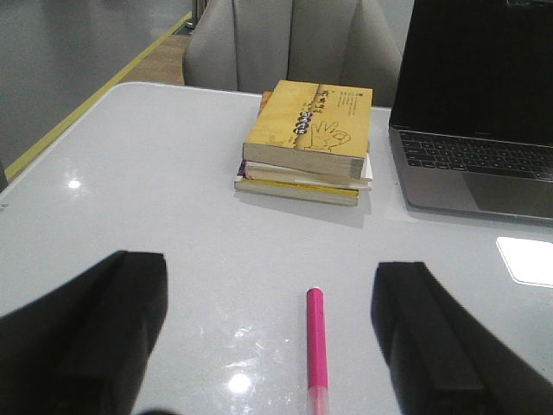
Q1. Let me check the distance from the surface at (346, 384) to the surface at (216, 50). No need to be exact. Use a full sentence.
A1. The straight-line distance between the surface at (346, 384) and the surface at (216, 50) is 30in.

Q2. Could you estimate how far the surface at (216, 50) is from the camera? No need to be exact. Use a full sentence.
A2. The camera is separated from the surface at (216, 50) by 36in.

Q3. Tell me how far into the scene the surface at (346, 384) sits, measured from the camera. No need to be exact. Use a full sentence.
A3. Measured from the camera, the surface at (346, 384) is 13in away.

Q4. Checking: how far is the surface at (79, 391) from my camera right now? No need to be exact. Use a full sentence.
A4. In camera coordinates, the surface at (79, 391) has a depth of 3in.

